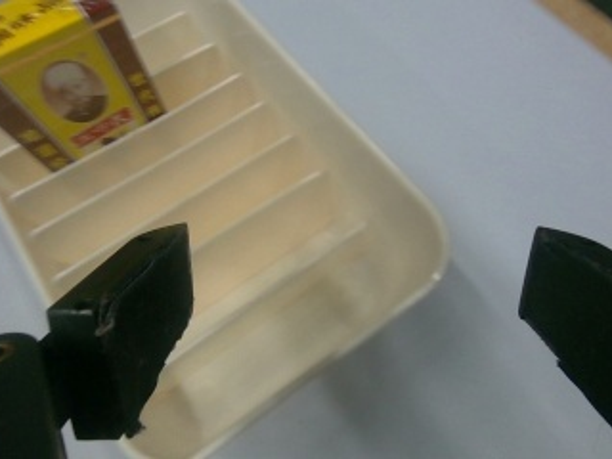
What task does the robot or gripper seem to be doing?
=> It seems to be picking small packages from, or placing them into, a slotted tray.
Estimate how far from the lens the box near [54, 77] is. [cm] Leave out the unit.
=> 15.4
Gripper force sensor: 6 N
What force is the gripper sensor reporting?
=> 6 N
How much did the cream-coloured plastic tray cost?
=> The photo can't show what the tray cost.
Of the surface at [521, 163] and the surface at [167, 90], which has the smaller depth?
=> surface at [167, 90]
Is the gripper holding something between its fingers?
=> No, there is nothing between the gripper's fingers.
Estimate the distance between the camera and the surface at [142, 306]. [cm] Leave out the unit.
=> 7.4
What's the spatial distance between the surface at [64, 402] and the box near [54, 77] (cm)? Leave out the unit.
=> 13.2
